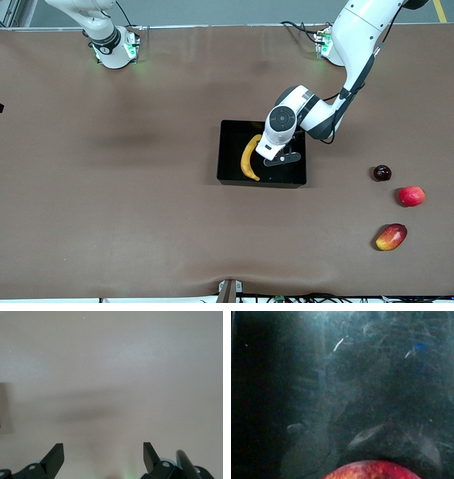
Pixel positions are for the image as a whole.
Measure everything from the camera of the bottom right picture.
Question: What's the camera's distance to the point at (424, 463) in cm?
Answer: 17.0 cm

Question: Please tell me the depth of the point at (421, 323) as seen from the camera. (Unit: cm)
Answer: 15.8 cm

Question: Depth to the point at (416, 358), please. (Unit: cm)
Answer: 16.2 cm

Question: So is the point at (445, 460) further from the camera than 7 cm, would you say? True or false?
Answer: true

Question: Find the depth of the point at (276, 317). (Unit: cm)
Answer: 17.6 cm

